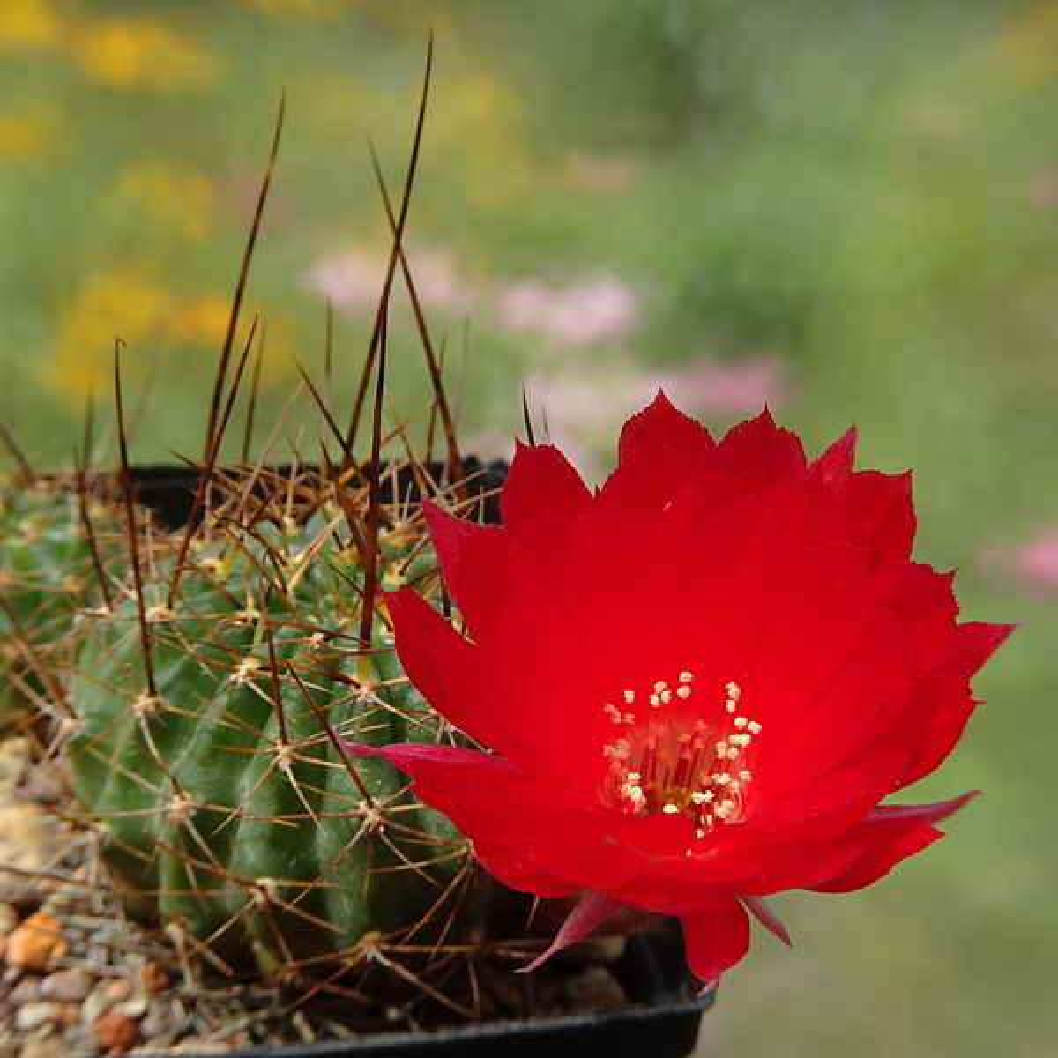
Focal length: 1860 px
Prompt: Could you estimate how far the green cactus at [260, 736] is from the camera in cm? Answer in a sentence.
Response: In this image, the depth of the green cactus at [260, 736] is roughly 15.5 centimetres.

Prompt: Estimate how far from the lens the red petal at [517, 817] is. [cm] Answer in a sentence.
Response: The distance from the camera to the red petal at [517, 817] is 13.0 centimetres.

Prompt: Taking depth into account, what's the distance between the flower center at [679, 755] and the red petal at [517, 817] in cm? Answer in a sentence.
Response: The estimated distance from the red petal at [517, 817] to the flower center at [679, 755] is 2.4 centimetres.

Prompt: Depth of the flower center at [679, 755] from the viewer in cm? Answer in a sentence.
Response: From where the picture was taken, the flower center at [679, 755] is about 15.0 centimetres away.

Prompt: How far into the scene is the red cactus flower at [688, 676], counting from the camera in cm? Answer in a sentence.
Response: The z-distance from the camera to the red cactus flower at [688, 676] is 14.5 centimetres.

